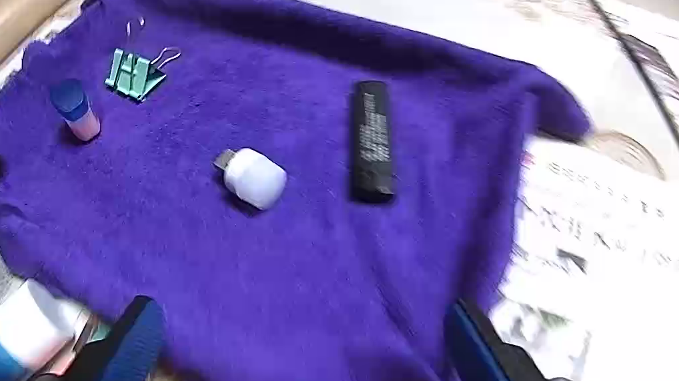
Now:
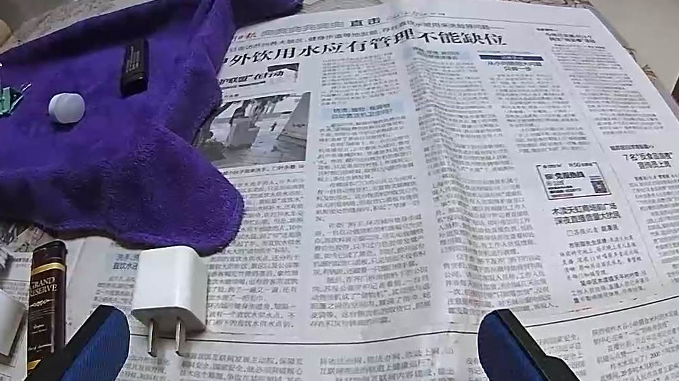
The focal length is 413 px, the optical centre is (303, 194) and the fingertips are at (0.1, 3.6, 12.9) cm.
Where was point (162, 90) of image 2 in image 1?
[418, 218]
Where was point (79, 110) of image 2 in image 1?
[277, 192]
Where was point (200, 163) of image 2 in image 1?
out of view
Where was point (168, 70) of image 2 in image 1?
[428, 178]
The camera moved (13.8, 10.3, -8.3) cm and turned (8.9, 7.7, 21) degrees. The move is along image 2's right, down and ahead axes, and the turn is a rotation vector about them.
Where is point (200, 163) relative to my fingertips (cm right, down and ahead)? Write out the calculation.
In image 1: out of view, so can't triangulate
Depth ≈ 19.8 cm
Right of the camera ≈ -5.1 cm
Down from the camera ≈ -1.5 cm
From the fingertips = (right, down, depth) - fingertips = (-5.1, -1.5, 19.8) - (0.1, 3.6, 12.9) = (-5.2, -5.1, 6.9) cm
Would the fingertips close on that exact spot? no
